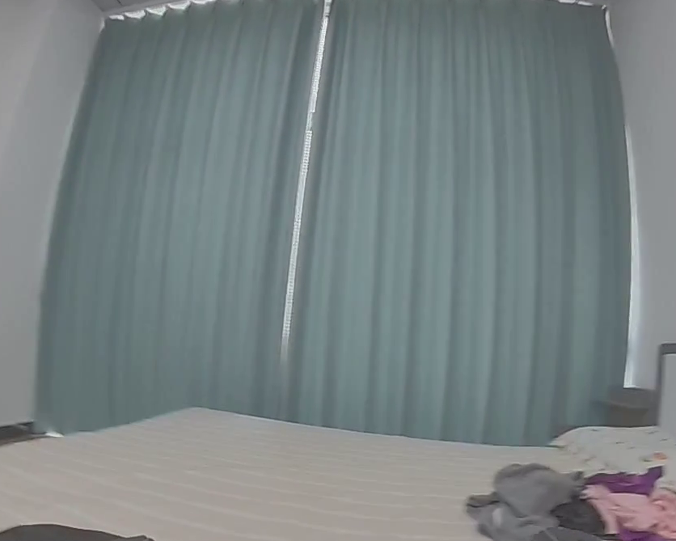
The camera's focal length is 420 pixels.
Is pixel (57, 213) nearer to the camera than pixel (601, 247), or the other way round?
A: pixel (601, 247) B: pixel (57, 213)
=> A
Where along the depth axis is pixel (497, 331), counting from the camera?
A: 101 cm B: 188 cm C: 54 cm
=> B
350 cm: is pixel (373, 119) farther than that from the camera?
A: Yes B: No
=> B
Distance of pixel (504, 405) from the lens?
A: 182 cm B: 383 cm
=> A
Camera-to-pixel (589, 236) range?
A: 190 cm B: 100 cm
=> A
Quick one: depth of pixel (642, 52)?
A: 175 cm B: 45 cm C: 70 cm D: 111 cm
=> A
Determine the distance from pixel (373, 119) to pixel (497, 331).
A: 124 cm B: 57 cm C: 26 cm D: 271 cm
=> A
